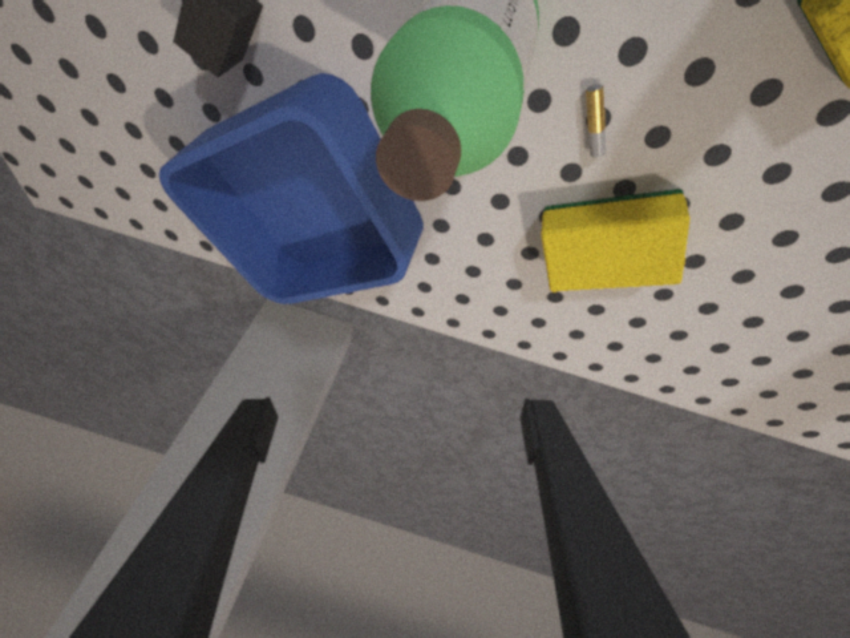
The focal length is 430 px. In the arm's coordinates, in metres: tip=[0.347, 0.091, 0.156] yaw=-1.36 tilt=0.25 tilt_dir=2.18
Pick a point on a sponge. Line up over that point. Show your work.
Sponge: pixel (616, 241)
Spot straight below the gripper: (499, 86)
Gap right in the image ≈ 0.098 m
Gap up in the image ≈ -0.082 m
Image right, in the arm's axes = (cos(yaw), sin(yaw)) = (cos(-1.36), sin(-1.36)) = (0.209, -0.978)
Image up, in the arm's axes = (-sin(yaw), cos(yaw)) = (0.978, 0.209)
Move = gap right × image right + gap up × image up = 0.098 × (0.209, -0.978) + (-0.082) × (0.978, 0.209) = (-0.060, -0.113) m
Goal = tip + move = (0.347, 0.091) + (-0.060, -0.113) = (0.287, -0.022) m
Length of the move = √((-0.060)² + (-0.113)²) = 0.128 m
Lined up before moving (within 0.02 m)? 0.128 ≥ 0.02, so no
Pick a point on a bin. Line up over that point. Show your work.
Bin: pixel (298, 194)
Spot straight below the gripper: (499, 86)
Gap right in the image ≈ -0.168 m
Gap up in the image ≈ -0.104 m
Image right, in the arm's axes = (cos(yaw), sin(yaw)) = (cos(-1.36), sin(-1.36)) = (0.209, -0.978)
Image up, in the arm's axes = (-sin(yaw), cos(yaw)) = (0.978, 0.209)
Move = gap right × image right + gap up × image up = -0.168 × (0.209, -0.978) + (-0.104) × (0.978, 0.209) = (-0.137, 0.143) m
Goal = tip + move = (0.347, 0.091) + (-0.137, 0.143) = (0.210, 0.234) m
Length of the move = √((-0.137)² + 0.143²) = 0.198 m
Lined up before moving (within 0.02 m)? 0.198 ≥ 0.02, so no
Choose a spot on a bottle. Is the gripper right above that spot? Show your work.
Bottle: pixel (450, 91)
Spot straight below the gripper: (499, 86)
Gap right in the image ≈ -0.007 m
Gap up in the image ≈ 0.050 m
Image right, in the arm's axes = (cos(yaw), sin(yaw)) = (cos(-1.36), sin(-1.36)) = (0.209, -0.978)
Image up, in the arm's axes = (-sin(yaw), cos(yaw)) = (0.978, 0.209)
Move = gap right × image right + gap up × image up = -0.007 × (0.209, -0.978) + 0.050 × (0.978, 0.209) = (0.047, 0.017) m
Goal = tip + move = (0.347, 0.091) + (0.047, 0.017) = (0.394, 0.108) m
Length of the move = √(0.047² + 0.017²) = 0.050 m
Lined up (within 0.02 m)? 0.050 ≥ 0.02, so no
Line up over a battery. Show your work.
Battery: pixel (595, 120)
Spot straight below the gripper: (499, 86)
Gap right in the image ≈ 0.064 m
Gap up in the image ≈ -0.011 m
Image right, in the arm's axes = (cos(yaw), sin(yaw)) = (cos(-1.36), sin(-1.36)) = (0.209, -0.978)
Image up, in the arm's axes = (-sin(yaw), cos(yaw)) = (0.978, 0.209)
Move = gap right × image right + gap up × image up = 0.064 × (0.209, -0.978) + (-0.011) × (0.978, 0.209) = (0.003, -0.065) m
Goal = tip + move = (0.347, 0.091) + (0.003, -0.065) = (0.350, 0.026) m
Length of the move = √(0.003² + (-0.065)²) = 0.065 m
Lined up before moving (within 0.02 m)? 0.065 ≥ 0.02, so no
